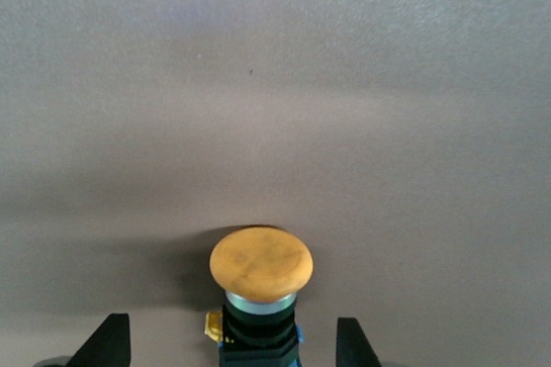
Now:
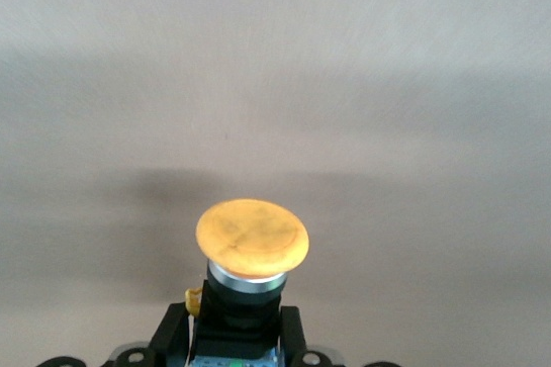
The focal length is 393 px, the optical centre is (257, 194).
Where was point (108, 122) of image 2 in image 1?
[63, 51]
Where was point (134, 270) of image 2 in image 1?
[125, 269]
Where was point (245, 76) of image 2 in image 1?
out of view
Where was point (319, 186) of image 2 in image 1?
[390, 141]
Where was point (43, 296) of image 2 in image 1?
[3, 308]
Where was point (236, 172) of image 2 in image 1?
[266, 124]
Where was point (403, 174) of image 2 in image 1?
[514, 119]
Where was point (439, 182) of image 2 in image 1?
out of view
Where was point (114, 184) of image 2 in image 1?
[83, 149]
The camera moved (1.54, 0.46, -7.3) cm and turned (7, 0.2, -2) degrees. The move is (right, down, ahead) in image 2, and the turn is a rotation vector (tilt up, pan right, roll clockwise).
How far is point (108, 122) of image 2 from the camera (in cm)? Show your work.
In image 1: (63, 51)
Lens distortion: small
Corrected for the turn = (63, 51) rotated by (-7, -0.2, 2) degrees = (73, 97)
Shift in x = 73 - 108 = -35 px
Pixels from centre = 73 - 257 = -184 px
Depth = (focal length * move right - pixels from centre * move ahead) / shift = (393 * 1.54 - (-184) * (-7.3)) / (-35) = (605.22 - 1343.2) / (-35) = -737.98 / (-35) = 21.1 cm
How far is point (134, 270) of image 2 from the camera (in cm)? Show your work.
In image 1: (125, 269)
Lens distortion: small
Corrected for the turn = (125, 269) rotated by (-7, -0.2, 2) degrees = (116, 315)
Shift in y = 315 - 270 = 45 px
Pixels from centre = 315 - 194 = 121 px
Depth = (focal length * move down - pixels from centre * move ahead) / shift = (393 * 0.46 - 121 * (-7.3)) / 45 = (180.78 - (-883.3)) / 45 = 1064.08 / 45 = 23.6 cm
